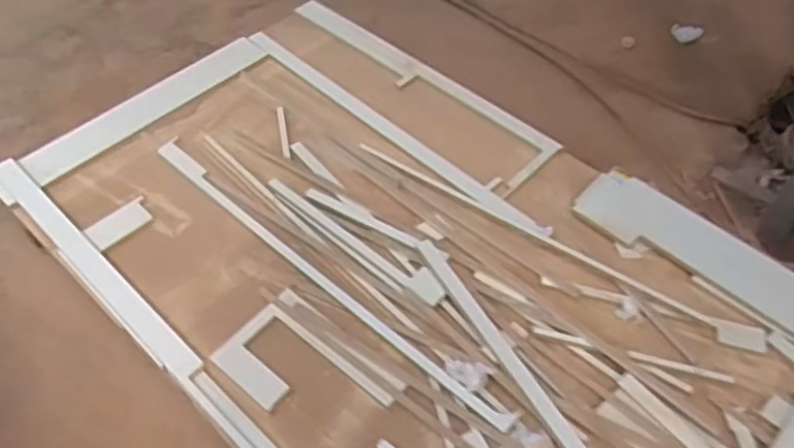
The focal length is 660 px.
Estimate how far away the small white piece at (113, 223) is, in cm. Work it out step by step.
Endpoints: (92, 242), (146, 209)
Real size: about 16.6 cm
Apparent size = sqrt((146 - 92)^2 + (242 - 209)^2) = 63 px
Distance from the camera = focal length * real size / apparent size = 660 * 16.6 / 63 = 173.9 cm
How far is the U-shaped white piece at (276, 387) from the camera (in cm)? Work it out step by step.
Endpoints: (263, 309), (388, 405)
Real size: about 35.3 cm
Apparent size = sqrt((388 - 263)^2 + (405 - 309)^2) = 158 px
Distance from the camera = focal length * real size / apparent size = 660 * 35.3 / 158 = 147.5 cm
